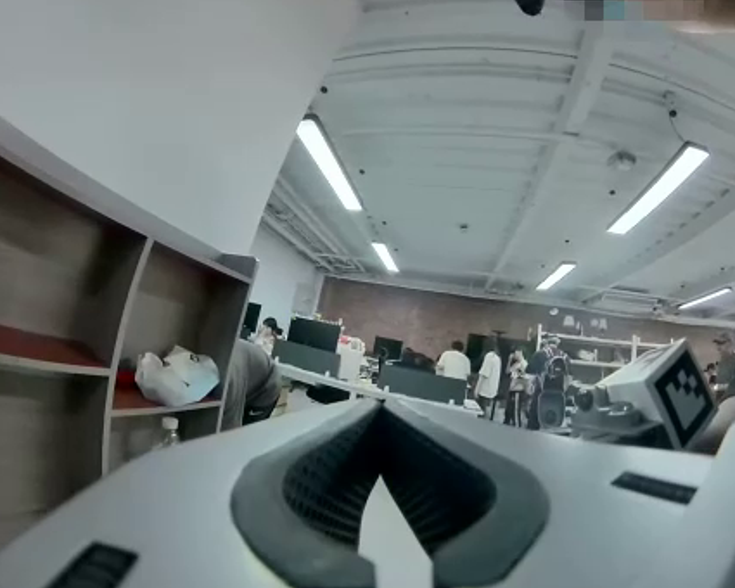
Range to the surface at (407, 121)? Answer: 1.84 meters
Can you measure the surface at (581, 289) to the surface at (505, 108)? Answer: 4.28 meters
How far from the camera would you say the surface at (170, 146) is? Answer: 0.41 meters
